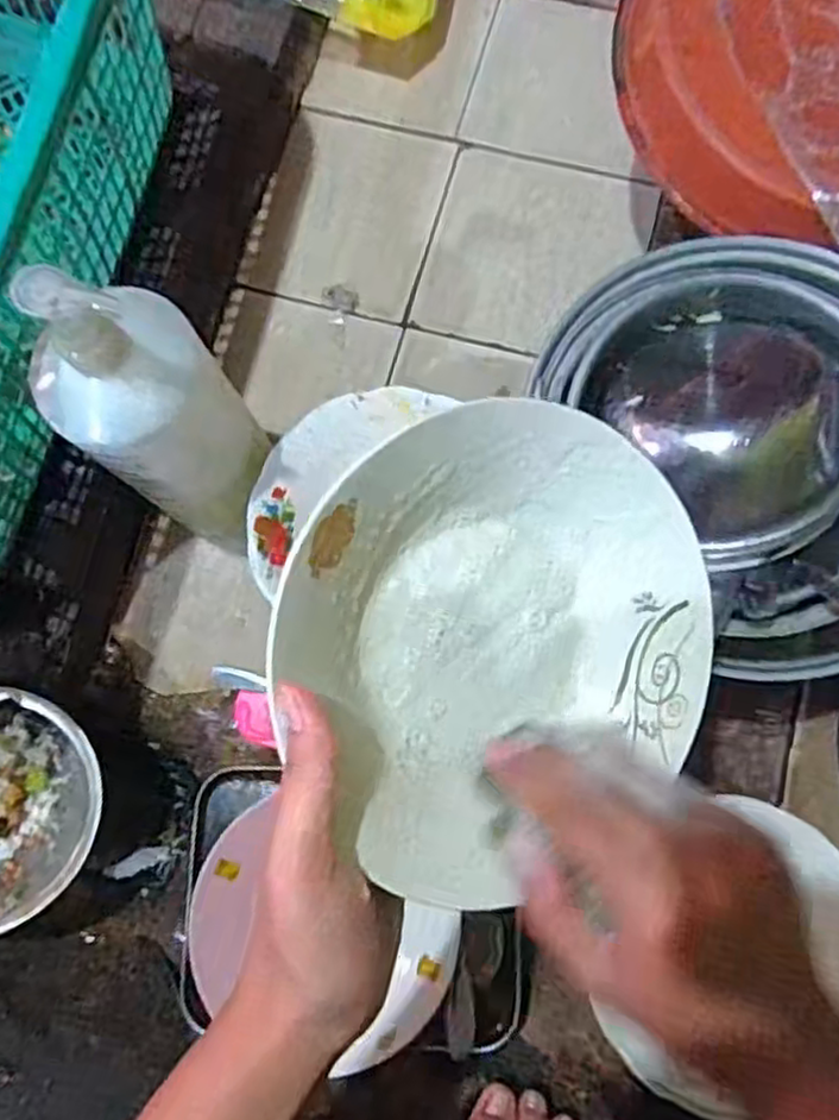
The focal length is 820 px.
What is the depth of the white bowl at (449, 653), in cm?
35.0
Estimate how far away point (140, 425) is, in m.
0.504
